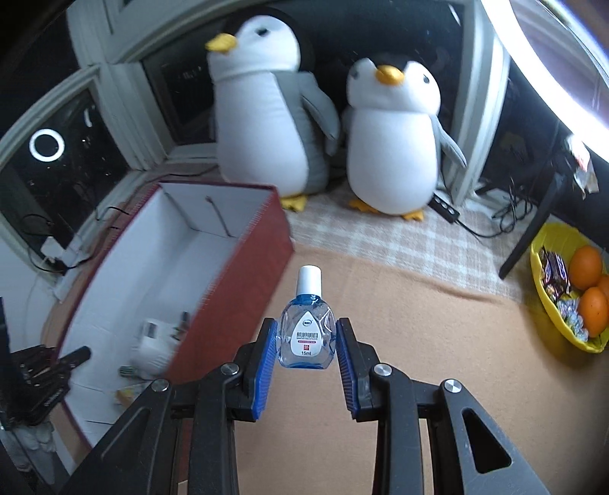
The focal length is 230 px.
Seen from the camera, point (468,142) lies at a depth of 229 mm.
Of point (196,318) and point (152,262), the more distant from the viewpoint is point (152,262).
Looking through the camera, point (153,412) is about 48 mm away.
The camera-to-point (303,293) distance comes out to 128 mm.
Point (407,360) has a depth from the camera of 205 mm.
